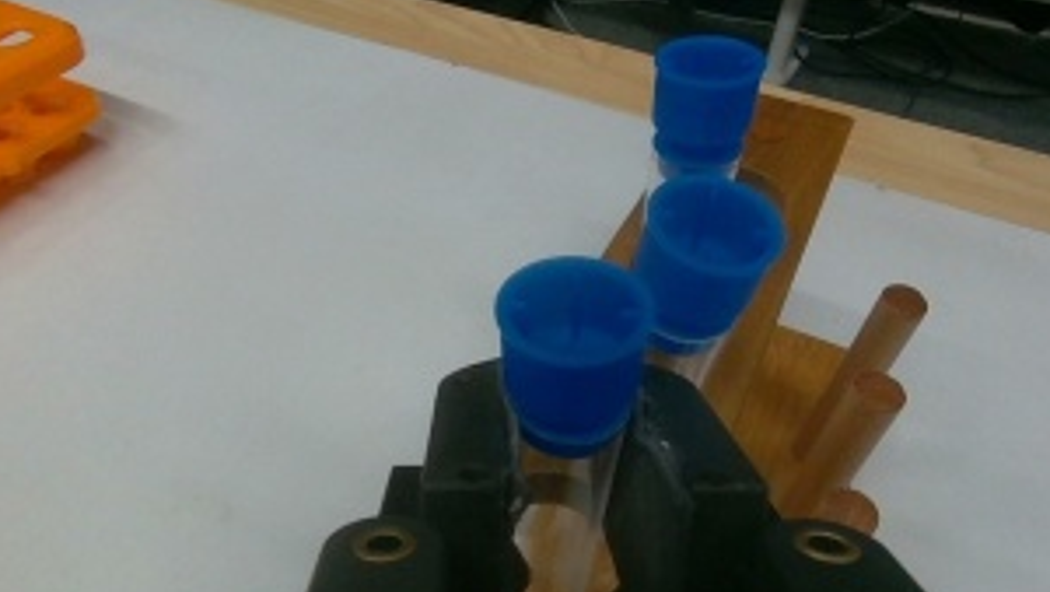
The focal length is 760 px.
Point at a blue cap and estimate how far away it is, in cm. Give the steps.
Position in the image: (572, 299)
Edges: (572, 257), (572, 457)
Span in pixels = 457 - 257 = 200 px
Actual span ~ 2.1 cm
Distance from the camera = focal length * actual span / span in pixels = 760 * 2.1 / 200 = 8.0 cm
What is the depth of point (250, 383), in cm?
23.6
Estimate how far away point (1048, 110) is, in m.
1.50
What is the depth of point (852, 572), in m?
0.07
